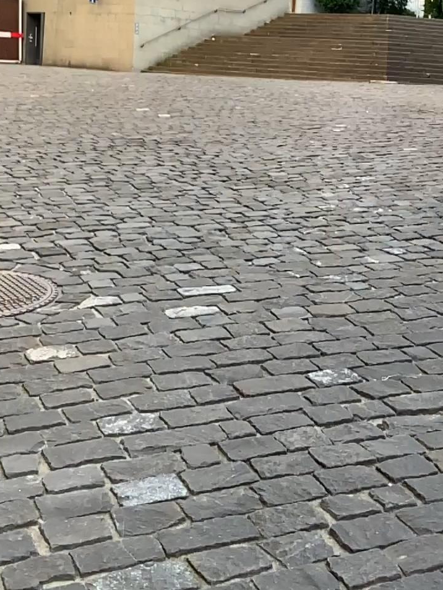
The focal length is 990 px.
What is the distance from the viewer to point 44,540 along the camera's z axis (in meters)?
2.54

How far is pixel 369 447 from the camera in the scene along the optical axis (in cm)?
312

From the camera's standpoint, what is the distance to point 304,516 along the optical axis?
2700mm

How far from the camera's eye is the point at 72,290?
14.9 ft

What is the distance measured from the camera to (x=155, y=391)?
11.4ft

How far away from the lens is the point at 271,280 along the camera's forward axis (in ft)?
15.8

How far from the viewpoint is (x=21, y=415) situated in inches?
128

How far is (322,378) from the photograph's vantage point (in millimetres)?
3660
